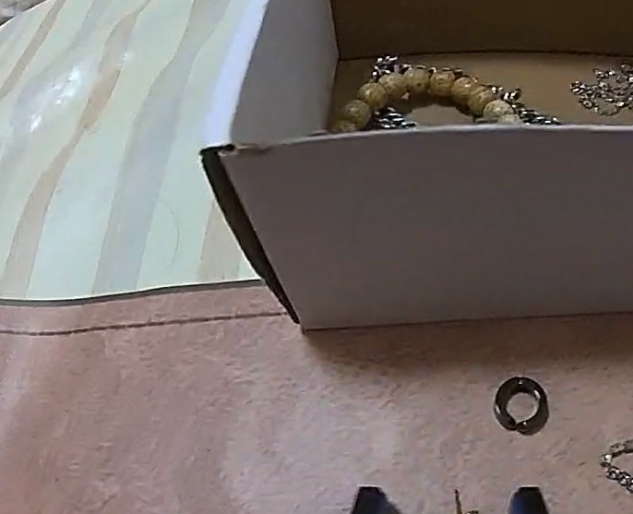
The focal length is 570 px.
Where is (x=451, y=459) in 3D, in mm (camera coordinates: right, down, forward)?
(30, 46, 121)

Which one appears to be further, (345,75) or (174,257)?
(345,75)

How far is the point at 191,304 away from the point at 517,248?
9.3cm

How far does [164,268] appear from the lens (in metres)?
0.17

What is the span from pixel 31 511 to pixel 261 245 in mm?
104

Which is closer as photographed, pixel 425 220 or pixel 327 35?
pixel 425 220

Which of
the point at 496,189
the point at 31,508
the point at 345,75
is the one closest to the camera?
the point at 496,189

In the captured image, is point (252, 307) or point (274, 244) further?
point (252, 307)

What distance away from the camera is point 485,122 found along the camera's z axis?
170mm

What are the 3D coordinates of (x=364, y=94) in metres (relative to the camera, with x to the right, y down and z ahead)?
(0.014, -0.053, 0.178)

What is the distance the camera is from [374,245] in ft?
0.37

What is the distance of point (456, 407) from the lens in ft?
0.42

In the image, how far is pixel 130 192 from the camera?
19.1cm

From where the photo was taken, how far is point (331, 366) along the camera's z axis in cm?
14.1

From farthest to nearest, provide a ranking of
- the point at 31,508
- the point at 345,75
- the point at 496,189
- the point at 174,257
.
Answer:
the point at 345,75 > the point at 174,257 > the point at 31,508 > the point at 496,189

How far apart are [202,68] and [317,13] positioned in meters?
0.07

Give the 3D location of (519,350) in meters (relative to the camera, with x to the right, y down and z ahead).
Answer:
(0.050, 0.023, 0.132)

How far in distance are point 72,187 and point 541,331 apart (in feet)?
0.56

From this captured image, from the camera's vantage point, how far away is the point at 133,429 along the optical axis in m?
0.14

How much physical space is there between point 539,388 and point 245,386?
7.4 cm

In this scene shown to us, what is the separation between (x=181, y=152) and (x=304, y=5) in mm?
71

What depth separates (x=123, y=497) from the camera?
0.13 meters

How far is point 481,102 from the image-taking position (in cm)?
17.1
